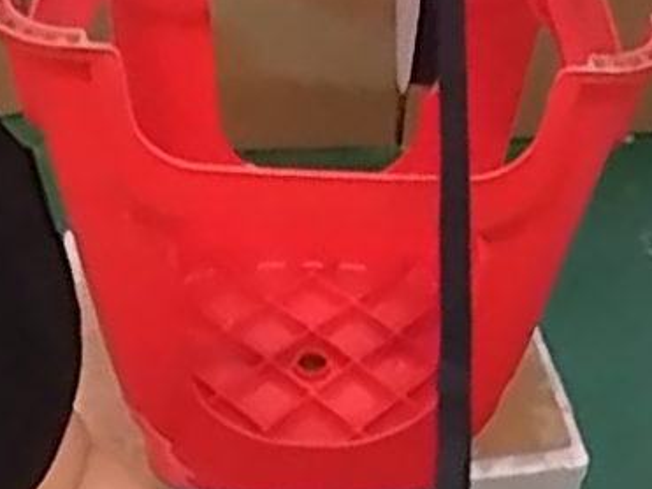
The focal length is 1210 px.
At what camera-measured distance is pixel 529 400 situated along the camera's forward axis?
101.7cm

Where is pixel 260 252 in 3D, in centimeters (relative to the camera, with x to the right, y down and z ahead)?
(-6.0, 0.7, 113.7)

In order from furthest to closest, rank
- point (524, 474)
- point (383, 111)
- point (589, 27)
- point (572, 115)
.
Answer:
point (383, 111)
point (524, 474)
point (589, 27)
point (572, 115)

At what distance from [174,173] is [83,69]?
7.8 centimetres

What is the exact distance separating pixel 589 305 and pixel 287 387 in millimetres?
670

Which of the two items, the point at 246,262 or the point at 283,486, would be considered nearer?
the point at 283,486

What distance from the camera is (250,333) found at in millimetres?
1066

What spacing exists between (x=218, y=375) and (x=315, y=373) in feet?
0.265

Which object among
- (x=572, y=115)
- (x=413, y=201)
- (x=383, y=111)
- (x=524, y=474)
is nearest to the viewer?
(x=572, y=115)

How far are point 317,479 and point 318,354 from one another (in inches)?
5.85

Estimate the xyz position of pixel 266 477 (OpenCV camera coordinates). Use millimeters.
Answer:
(-44, 175, 920)

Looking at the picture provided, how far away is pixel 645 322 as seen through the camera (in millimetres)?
1565

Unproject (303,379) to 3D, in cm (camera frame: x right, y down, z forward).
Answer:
(-1.9, 11.3, 102.3)

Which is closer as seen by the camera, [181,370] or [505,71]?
[505,71]

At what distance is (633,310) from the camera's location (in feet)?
5.155

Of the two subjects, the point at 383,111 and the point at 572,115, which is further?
the point at 383,111

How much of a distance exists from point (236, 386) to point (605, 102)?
0.472 meters

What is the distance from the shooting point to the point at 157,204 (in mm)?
684

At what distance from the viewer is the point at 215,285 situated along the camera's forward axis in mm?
1101

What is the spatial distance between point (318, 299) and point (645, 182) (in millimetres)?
833

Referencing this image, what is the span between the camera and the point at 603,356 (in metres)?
1.516

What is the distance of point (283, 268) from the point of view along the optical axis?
1.140 meters

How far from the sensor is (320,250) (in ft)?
3.707
